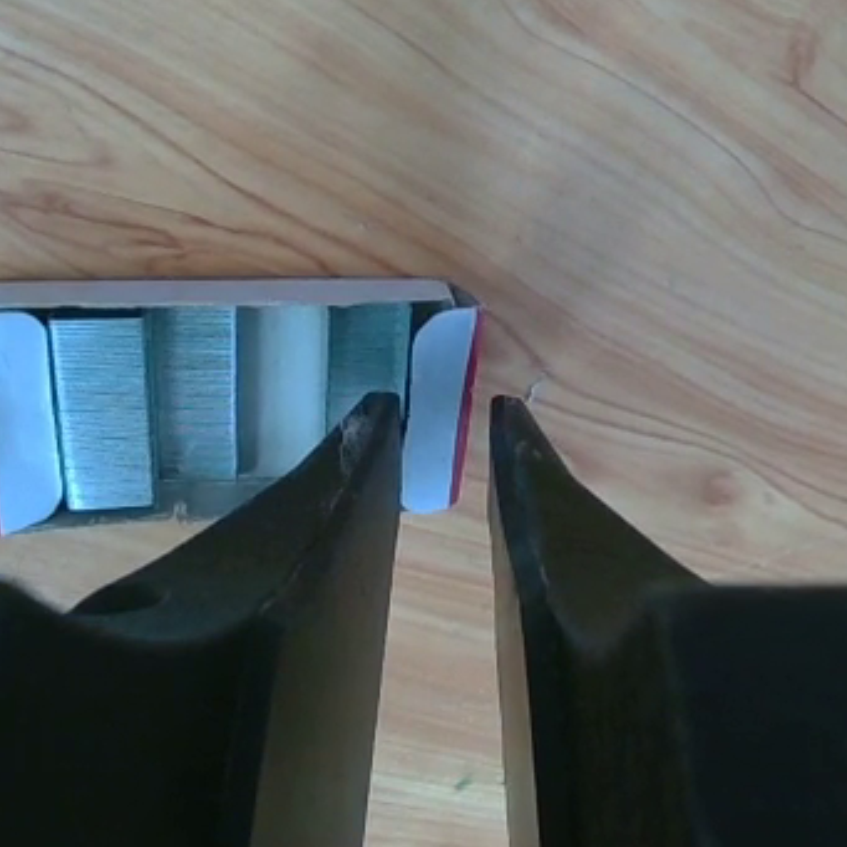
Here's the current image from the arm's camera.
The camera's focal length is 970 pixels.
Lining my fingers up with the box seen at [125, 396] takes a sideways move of 4.4cm left.
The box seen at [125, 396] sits 13.6cm from the camera.
